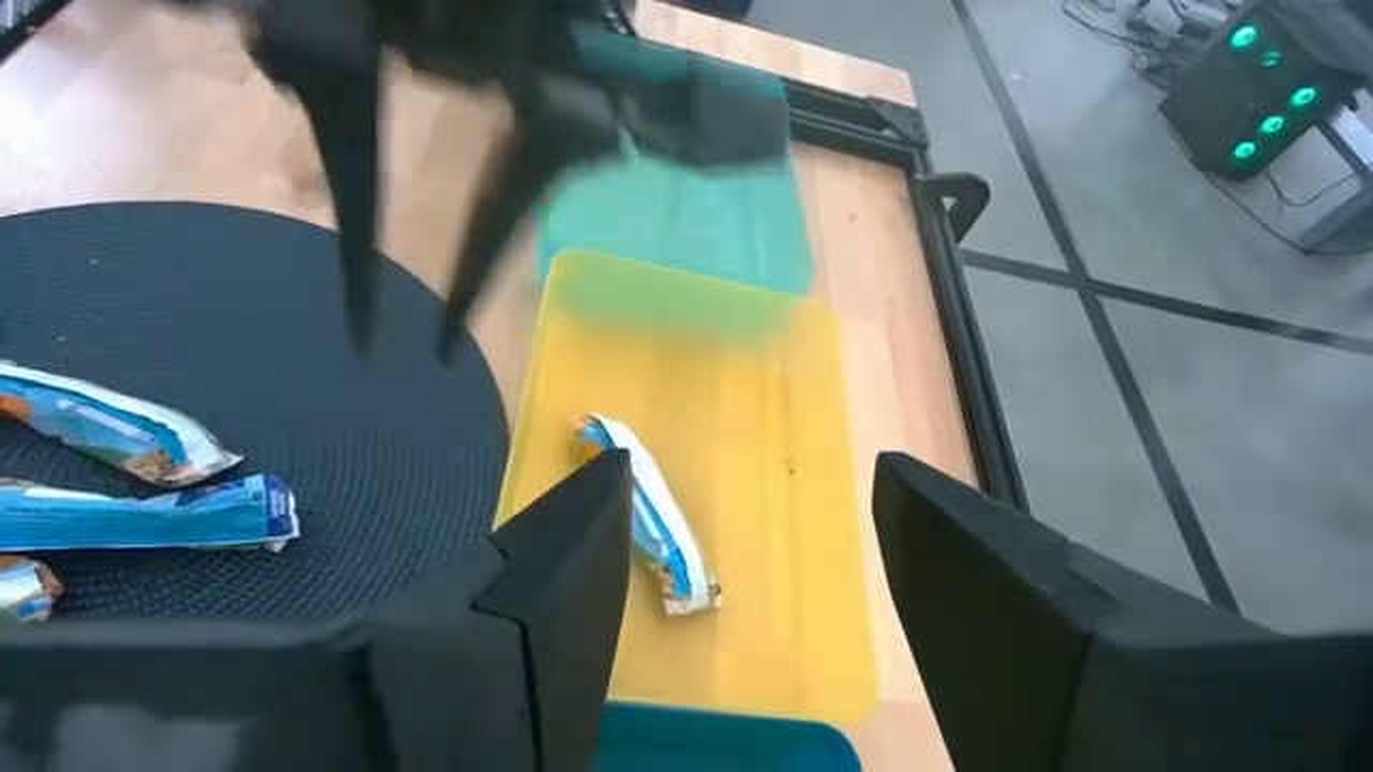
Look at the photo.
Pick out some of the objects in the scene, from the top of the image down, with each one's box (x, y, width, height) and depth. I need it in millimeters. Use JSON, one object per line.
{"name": "black metal frame", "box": [605, 0, 423, 513], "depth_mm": 653}
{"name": "black electronic device", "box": [1158, 0, 204, 180], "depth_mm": 2788}
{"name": "round black placemat", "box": [0, 204, 508, 414], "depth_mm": 411}
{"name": "yellow plastic tray", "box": [498, 253, 377, 470], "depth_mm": 463}
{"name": "blue snack bar wrapper", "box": [0, 360, 242, 127], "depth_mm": 335}
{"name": "blue snack bar wrapper", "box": [573, 414, 150, 201], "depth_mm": 380}
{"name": "blue snack bar wrapper", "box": [0, 476, 300, 75], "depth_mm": 331}

